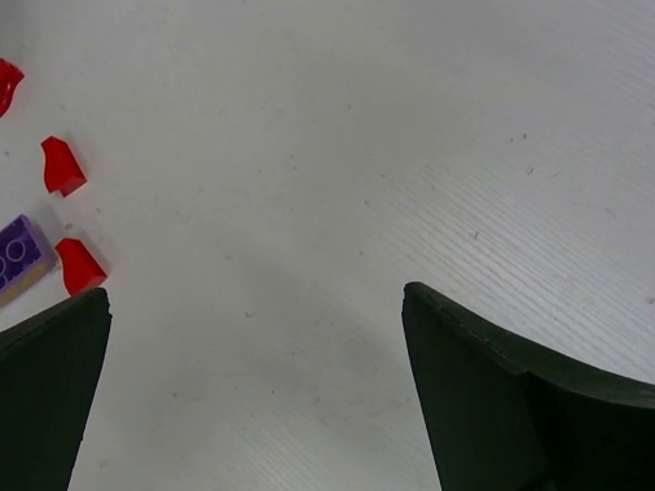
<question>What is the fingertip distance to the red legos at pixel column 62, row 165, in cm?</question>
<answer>approximately 21.3 cm</answer>
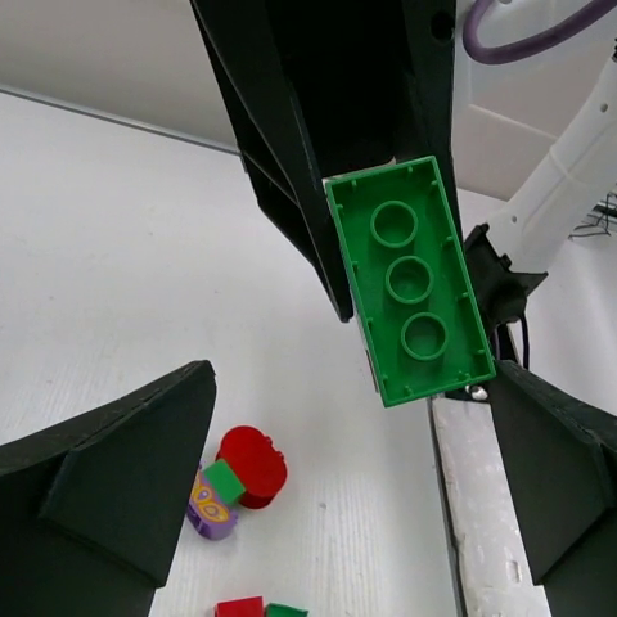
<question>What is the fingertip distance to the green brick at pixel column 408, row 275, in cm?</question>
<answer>approximately 3.4 cm</answer>
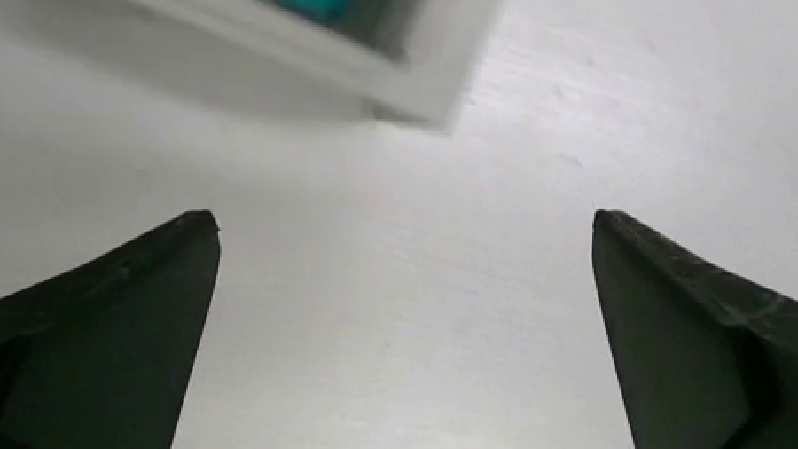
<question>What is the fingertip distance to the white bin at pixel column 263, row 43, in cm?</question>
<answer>approximately 5.3 cm</answer>
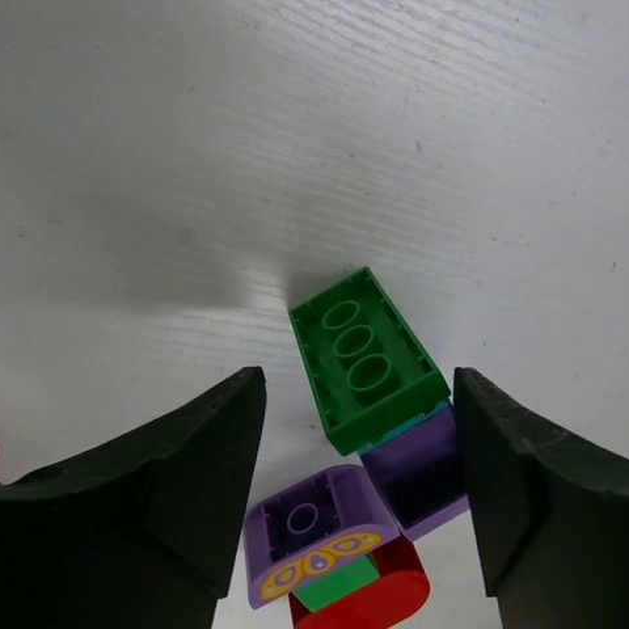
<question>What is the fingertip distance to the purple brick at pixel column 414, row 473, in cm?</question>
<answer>approximately 3.4 cm</answer>
